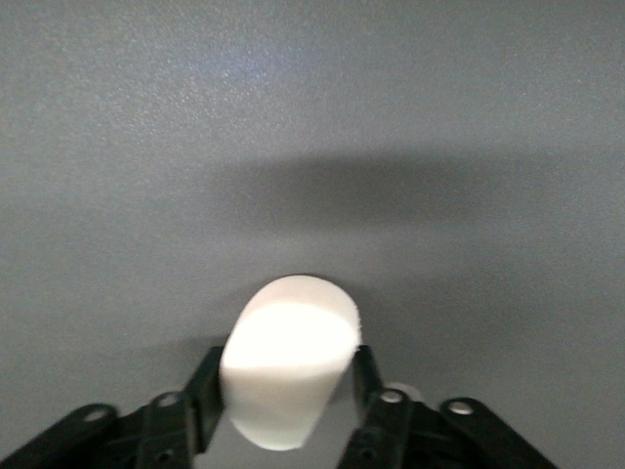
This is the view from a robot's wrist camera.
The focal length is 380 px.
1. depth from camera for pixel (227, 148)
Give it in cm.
The depth is 14.9 centimetres.
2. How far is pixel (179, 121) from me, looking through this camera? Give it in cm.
Around 14.6 centimetres.
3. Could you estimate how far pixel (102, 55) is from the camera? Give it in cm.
Its depth is about 14.0 centimetres.
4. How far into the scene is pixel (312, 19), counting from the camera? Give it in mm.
139 millimetres.
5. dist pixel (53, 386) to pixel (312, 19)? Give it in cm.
Somewhere around 19.3 centimetres.
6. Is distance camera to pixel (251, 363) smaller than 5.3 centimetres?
Nope
